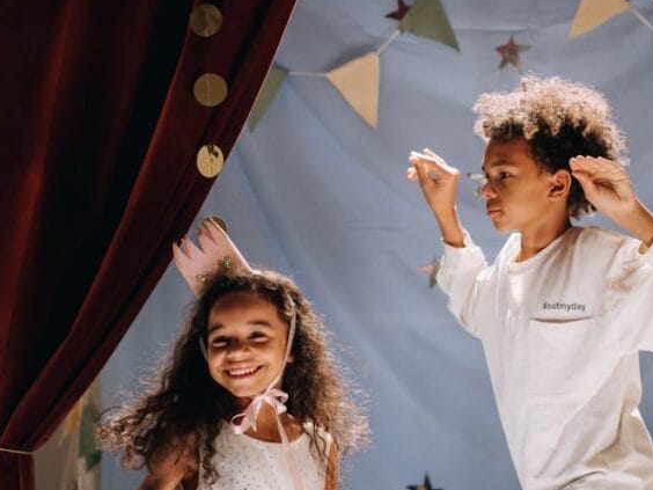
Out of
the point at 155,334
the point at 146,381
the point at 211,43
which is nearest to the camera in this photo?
the point at 211,43

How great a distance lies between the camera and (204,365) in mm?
2830

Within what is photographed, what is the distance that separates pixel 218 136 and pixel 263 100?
3.68 feet

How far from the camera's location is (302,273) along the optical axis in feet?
11.9

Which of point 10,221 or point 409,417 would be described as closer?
point 10,221

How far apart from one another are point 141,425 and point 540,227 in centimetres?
96

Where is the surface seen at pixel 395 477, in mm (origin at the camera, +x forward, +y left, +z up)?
(3627, -189, -640)

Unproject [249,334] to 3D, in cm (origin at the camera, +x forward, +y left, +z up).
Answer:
(273, 16, -18)

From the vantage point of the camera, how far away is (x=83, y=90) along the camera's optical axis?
259cm

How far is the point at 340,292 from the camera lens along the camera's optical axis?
3.65 meters

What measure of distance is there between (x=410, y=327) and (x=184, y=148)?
1.32 m

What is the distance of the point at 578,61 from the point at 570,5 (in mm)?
159

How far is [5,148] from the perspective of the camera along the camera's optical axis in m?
2.61

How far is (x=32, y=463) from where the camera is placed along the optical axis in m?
2.54

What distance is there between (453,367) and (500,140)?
0.94m

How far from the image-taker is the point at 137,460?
3.45 metres

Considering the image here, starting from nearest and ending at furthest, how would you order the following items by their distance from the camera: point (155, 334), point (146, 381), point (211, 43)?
point (211, 43) → point (146, 381) → point (155, 334)

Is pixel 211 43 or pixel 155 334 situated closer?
pixel 211 43

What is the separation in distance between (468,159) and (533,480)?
1187 millimetres

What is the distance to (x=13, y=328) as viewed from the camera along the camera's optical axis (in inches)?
99.6

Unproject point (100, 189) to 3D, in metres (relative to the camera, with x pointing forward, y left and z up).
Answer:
(2.57, 0.43, 0.11)

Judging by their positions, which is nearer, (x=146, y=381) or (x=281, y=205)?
(x=146, y=381)

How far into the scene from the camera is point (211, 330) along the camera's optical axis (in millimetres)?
2751
